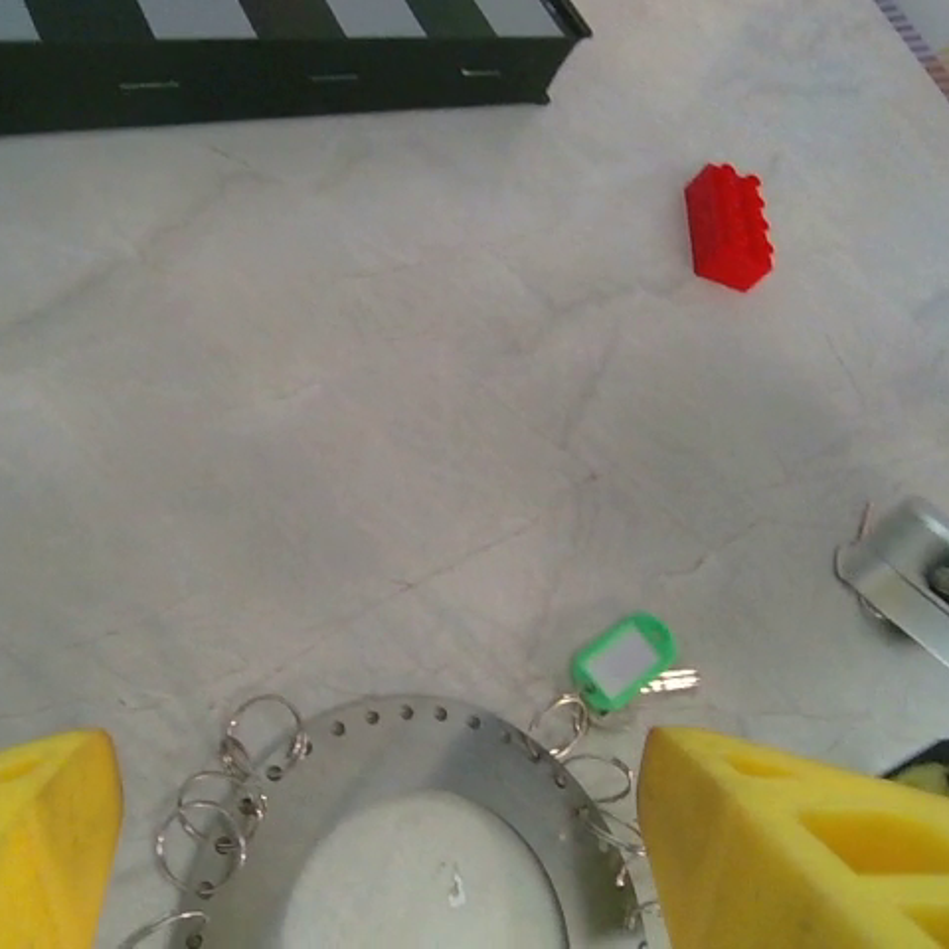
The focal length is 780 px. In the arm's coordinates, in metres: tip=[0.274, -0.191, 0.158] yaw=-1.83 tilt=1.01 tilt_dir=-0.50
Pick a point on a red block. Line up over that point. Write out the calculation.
Red block: pixel (732, 256)
Going straight down, the gripper lands at: (193, 848)
Offset right in the picture ≈ 0.230 m
Offset up in the picture ≈ 0.262 m
Picture right, in the arm's axes = (cos(yaw), sin(yaw)) = (cos(-1.83), sin(-1.83)) = (-0.256, -0.967)
Picture up, in the arm's axes = (-sin(yaw), cos(yaw)) = (0.967, -0.256)
Move = offset right × picture right + offset up × picture up = 0.230 × (-0.256, -0.967) + 0.262 × (0.967, -0.256) = (0.194, -0.289) m
New position = tip + move = (0.274, -0.191) + (0.194, -0.289) = (0.468, -0.480) m
Length of the move = √(0.194² + (-0.289)²) = 0.348 m
Already lined up (within 0.02 m)? 0.348 ≥ 0.02, so no
